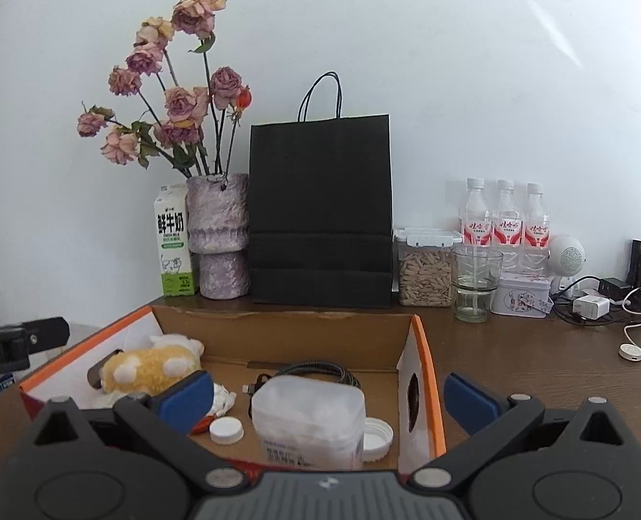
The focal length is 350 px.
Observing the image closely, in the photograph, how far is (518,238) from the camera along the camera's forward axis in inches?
22.84

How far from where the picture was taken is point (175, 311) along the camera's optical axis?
0.411 metres

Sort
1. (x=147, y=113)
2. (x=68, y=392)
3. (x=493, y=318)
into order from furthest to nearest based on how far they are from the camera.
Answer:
(x=147, y=113) > (x=493, y=318) > (x=68, y=392)

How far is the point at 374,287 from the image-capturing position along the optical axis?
58.9 centimetres

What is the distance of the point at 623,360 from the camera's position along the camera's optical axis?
33.4 centimetres

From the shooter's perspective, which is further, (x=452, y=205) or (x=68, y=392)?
(x=452, y=205)

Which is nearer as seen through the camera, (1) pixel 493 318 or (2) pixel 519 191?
(1) pixel 493 318

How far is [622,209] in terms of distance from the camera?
549mm

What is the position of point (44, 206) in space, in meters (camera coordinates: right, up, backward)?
(-0.893, 0.194, -0.884)

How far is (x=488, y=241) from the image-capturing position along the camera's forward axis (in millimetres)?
587

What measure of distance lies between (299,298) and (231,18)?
647 millimetres

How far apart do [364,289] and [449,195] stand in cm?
24.9

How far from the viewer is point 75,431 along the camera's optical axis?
0.060 m

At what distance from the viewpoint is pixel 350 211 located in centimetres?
57.9

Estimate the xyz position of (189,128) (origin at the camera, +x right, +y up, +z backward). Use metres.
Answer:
(-0.213, 0.218, -0.525)

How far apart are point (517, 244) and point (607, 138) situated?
1.117 feet

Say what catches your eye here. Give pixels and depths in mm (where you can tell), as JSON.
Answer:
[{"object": "coiled black cable", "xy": [320, 370]}, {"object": "cardboard box", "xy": [281, 327], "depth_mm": 387}, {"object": "clear plastic tub", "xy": [308, 417]}, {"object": "yellow plush toy", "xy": [148, 365], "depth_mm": 296}]

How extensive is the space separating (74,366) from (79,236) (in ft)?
2.551
